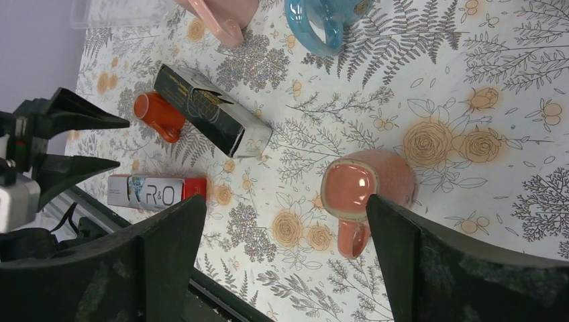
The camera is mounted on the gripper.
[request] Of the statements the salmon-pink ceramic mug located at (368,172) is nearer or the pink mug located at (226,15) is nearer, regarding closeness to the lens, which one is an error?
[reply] the pink mug is nearer
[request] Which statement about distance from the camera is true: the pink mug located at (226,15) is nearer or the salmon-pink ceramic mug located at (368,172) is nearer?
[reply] the salmon-pink ceramic mug is nearer
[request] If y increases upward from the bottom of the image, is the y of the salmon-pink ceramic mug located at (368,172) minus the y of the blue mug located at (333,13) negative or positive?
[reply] negative
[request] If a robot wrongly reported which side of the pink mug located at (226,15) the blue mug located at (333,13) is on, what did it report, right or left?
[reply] left
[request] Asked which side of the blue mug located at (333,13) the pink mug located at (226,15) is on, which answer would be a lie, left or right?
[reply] right
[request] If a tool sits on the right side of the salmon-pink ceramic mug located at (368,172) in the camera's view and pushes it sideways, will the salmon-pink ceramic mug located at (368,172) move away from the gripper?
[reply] no
